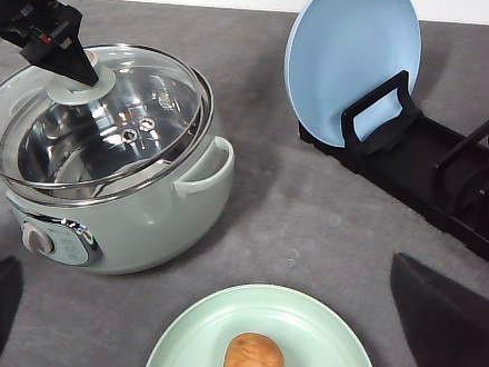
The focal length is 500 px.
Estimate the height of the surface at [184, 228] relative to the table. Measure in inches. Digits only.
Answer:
2.4
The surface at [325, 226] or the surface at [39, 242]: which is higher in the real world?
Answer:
surface at [39, 242]
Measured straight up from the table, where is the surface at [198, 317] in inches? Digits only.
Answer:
0.7
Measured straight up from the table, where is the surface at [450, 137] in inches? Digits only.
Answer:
0.6
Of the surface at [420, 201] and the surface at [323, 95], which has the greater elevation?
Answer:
surface at [323, 95]
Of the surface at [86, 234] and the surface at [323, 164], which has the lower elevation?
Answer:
surface at [323, 164]
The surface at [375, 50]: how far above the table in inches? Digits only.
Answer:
3.4
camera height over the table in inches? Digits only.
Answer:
18.2
